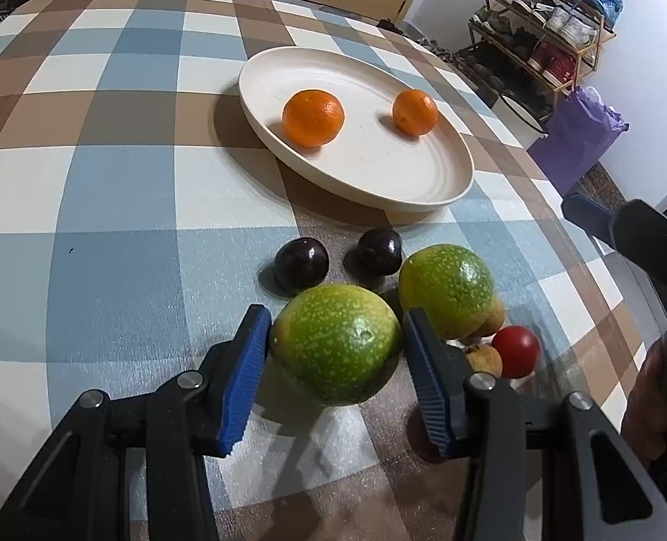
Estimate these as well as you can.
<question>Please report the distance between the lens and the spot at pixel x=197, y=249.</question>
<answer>156 mm</answer>
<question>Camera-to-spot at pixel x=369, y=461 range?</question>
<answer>133 mm</answer>
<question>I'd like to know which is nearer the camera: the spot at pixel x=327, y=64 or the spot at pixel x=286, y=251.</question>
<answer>the spot at pixel x=286, y=251</answer>
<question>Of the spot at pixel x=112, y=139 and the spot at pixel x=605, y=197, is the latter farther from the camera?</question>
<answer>yes</answer>
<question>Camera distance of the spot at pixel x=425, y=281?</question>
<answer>152 mm</answer>
